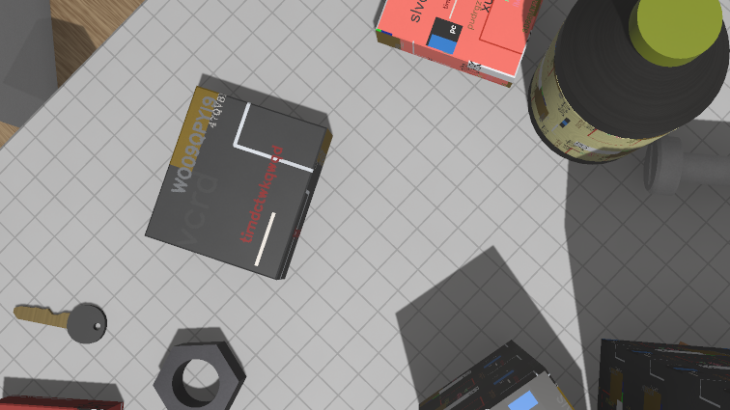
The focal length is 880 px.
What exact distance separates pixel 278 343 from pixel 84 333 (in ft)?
0.340

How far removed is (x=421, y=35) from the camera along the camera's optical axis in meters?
0.449

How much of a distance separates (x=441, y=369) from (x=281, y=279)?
3.81 inches

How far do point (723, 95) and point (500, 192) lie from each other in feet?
0.425

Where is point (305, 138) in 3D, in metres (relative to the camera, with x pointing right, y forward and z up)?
(-0.030, 0.445, 0.034)

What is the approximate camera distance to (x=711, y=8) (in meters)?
0.307

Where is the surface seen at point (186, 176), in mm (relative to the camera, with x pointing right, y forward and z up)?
(-90, 448, 15)

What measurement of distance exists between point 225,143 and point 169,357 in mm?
113

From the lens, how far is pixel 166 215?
1.467 feet

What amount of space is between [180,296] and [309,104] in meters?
0.125

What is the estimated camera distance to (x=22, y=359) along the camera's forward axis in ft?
1.565

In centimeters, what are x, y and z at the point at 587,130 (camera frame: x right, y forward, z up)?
(9.8, 38.2, 3.3)

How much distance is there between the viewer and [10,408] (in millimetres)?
448

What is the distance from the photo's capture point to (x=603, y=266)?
1.512ft

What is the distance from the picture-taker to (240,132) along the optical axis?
44.8 centimetres

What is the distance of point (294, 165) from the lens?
1.459 ft

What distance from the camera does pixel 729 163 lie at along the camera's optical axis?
43.8 cm
